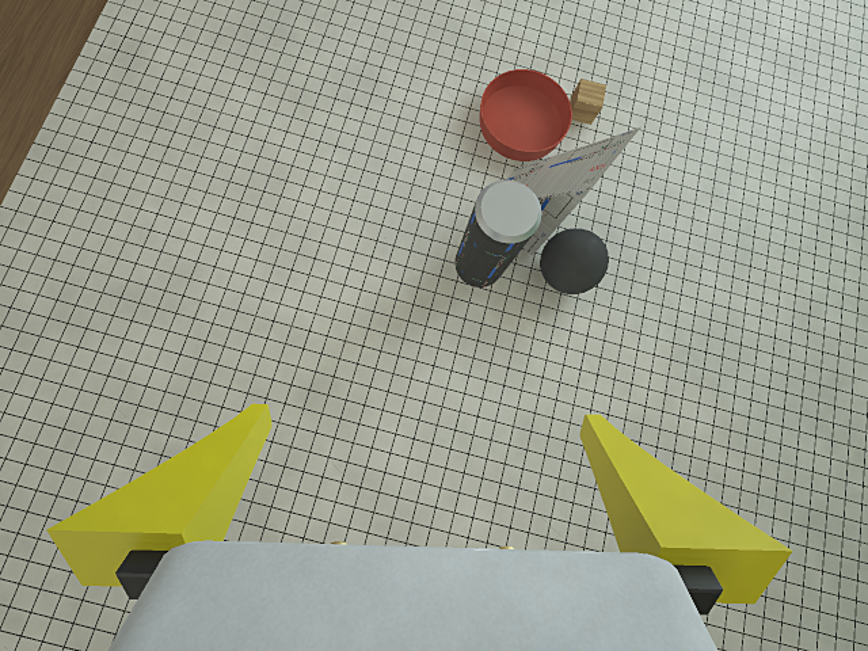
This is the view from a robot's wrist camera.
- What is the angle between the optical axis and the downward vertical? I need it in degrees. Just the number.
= 12
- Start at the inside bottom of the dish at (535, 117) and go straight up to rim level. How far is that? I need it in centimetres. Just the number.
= 2.1
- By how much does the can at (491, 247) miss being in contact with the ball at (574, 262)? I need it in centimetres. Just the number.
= 3.2
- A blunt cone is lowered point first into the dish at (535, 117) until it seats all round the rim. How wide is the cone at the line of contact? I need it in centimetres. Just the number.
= 10.1
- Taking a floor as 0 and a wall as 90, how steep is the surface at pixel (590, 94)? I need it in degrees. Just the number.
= 0
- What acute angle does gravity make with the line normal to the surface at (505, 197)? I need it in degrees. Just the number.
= 0
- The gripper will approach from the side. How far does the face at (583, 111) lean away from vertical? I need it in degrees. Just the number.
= 0
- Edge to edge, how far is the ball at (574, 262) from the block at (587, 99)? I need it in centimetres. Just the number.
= 15.5
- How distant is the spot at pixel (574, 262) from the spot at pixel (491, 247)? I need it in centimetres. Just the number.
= 10.4
